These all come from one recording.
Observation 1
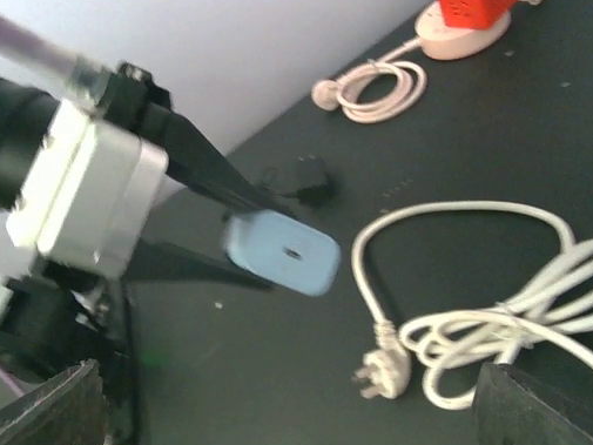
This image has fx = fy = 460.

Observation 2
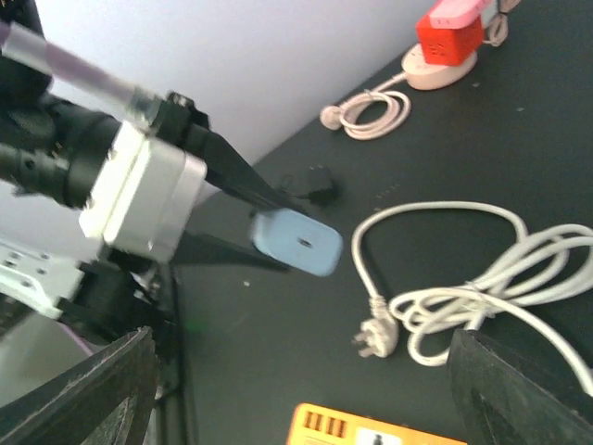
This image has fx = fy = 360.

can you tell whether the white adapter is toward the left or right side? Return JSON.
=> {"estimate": "right"}
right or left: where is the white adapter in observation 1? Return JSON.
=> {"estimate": "right"}
